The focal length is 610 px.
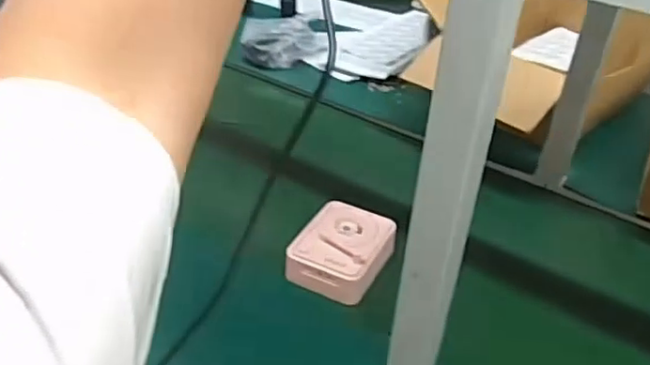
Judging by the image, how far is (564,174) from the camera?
2.865ft

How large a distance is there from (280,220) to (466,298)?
9.64 inches

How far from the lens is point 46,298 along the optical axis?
162mm

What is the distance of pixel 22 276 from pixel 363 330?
60.6 centimetres

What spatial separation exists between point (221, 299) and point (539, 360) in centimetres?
37.1

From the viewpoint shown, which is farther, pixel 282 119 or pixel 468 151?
pixel 282 119

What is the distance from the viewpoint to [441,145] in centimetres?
45.3

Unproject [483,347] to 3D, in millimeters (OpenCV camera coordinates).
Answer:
(188, 196, 720)

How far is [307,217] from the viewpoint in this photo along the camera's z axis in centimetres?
75.2

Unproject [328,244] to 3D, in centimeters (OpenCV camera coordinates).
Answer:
(0.4, 7.2, 70.7)

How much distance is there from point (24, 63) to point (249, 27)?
98.6 cm

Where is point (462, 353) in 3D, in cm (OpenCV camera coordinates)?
(16.5, 20.4, 72.6)

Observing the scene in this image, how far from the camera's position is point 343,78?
3.590ft

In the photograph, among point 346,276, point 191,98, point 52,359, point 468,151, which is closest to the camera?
point 52,359

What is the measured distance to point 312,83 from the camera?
1146mm

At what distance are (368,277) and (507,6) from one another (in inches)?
15.67

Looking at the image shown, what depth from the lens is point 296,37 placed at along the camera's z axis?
1133mm

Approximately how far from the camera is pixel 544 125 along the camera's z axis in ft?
2.82

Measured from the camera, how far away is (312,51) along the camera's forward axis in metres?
1.18

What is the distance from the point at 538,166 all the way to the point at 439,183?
1.569 ft

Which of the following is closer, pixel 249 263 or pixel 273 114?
pixel 249 263

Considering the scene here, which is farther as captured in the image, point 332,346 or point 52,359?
point 332,346

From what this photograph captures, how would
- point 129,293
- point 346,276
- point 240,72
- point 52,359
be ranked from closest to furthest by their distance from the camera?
point 52,359 → point 129,293 → point 346,276 → point 240,72
